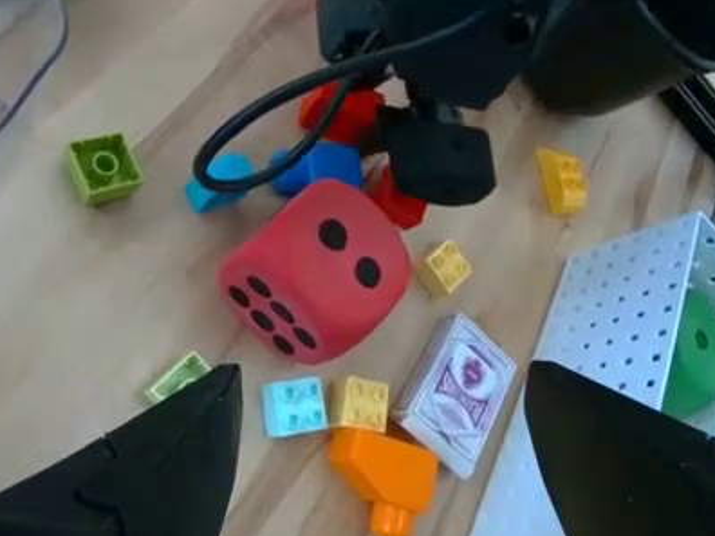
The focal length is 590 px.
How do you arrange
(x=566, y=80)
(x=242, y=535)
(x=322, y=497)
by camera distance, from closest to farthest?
(x=242, y=535) → (x=322, y=497) → (x=566, y=80)

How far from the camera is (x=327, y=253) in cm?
31.0

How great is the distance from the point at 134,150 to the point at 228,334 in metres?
0.126

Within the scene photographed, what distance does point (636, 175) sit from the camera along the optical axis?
63.4 centimetres

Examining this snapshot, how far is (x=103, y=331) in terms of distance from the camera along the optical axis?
0.316 m

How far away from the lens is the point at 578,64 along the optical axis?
20.32 inches

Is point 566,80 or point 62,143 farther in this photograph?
point 566,80

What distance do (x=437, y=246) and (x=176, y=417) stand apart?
37.2 centimetres

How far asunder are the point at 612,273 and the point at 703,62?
0.183 metres

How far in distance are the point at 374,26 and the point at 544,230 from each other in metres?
0.296

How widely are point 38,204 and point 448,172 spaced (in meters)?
0.228

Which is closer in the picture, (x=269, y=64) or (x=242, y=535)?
(x=242, y=535)

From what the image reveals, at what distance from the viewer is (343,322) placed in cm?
30.5

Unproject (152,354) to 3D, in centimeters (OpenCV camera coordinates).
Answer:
(-11.6, 4.9, 32.6)

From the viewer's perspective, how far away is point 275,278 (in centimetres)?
29.8

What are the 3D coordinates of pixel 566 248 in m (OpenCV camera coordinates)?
(0.190, -0.018, 0.541)

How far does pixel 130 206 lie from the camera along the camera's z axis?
34.2 centimetres

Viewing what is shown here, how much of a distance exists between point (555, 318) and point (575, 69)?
8.68 inches

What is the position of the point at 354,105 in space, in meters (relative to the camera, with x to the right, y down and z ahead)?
(-0.002, -0.113, 0.413)

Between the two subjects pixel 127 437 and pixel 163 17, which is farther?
pixel 163 17

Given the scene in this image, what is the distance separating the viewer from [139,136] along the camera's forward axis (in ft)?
1.169

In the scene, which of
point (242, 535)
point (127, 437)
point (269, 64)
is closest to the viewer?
point (127, 437)

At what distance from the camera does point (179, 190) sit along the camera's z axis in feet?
1.183
